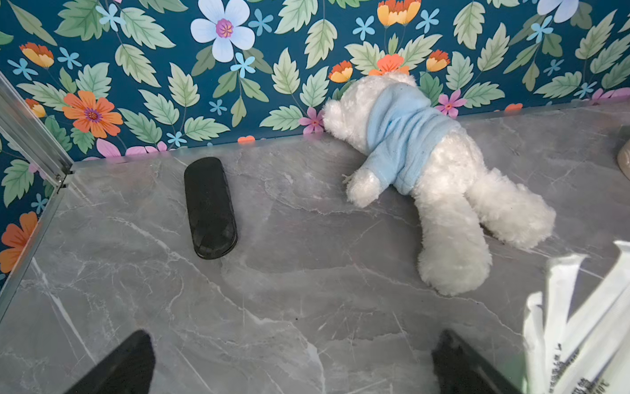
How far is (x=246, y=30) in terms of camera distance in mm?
401

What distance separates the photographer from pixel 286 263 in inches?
15.37

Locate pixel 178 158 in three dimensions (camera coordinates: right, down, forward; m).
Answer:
(-0.241, -0.064, 0.507)

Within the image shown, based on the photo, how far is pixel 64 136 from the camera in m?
0.478

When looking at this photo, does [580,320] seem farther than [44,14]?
No

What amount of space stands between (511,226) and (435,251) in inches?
4.38

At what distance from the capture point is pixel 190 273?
1.262 feet

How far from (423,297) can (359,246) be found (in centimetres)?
9.2

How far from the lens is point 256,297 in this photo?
366 mm

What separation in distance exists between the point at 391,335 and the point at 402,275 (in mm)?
68

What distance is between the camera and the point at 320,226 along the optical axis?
0.422 meters

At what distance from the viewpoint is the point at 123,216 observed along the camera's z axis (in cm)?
44.0

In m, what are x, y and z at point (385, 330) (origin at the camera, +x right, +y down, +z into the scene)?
(0.076, 0.136, 0.344)

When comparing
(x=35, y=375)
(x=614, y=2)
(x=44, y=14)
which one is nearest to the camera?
(x=35, y=375)

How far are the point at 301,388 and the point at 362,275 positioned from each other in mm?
133

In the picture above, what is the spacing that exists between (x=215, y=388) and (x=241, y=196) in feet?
0.758

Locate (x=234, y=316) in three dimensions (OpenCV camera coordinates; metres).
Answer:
(-0.095, 0.129, 0.353)

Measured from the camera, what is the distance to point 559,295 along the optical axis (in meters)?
0.168

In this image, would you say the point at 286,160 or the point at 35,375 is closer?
the point at 35,375

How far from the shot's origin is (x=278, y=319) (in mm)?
351

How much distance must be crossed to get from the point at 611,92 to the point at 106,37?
2.780ft

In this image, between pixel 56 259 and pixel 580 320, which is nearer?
pixel 580 320

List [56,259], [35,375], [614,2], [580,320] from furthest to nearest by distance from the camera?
1. [614,2]
2. [56,259]
3. [35,375]
4. [580,320]
